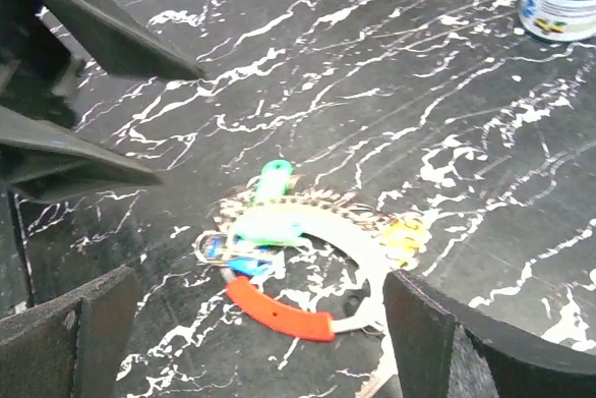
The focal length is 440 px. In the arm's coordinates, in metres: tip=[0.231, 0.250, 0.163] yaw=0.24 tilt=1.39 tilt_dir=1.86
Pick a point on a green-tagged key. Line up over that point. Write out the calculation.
Green-tagged key: pixel (276, 172)
Spot straight below the gripper: (328, 364)
Offset right in the picture ~ -0.030 m
Offset up in the picture ~ 0.146 m
Picture right, in the arm's axes = (cos(yaw), sin(yaw)) = (cos(0.24), sin(0.24)) = (0.971, 0.238)
Picture up, in the arm's axes = (-sin(yaw), cos(yaw)) = (-0.238, 0.971)
Move = offset right * picture right + offset up * picture up = -0.030 * (0.971, 0.238) + 0.146 * (-0.238, 0.971) = (-0.064, 0.135) m
Target = tip + move = (0.231, 0.250) + (-0.064, 0.135) = (0.167, 0.385) m
Length of the move = sqrt((-0.064)**2 + 0.135**2) = 0.149 m
Lined up before moving (within 0.02 m)? 0.149 >= 0.02, so no
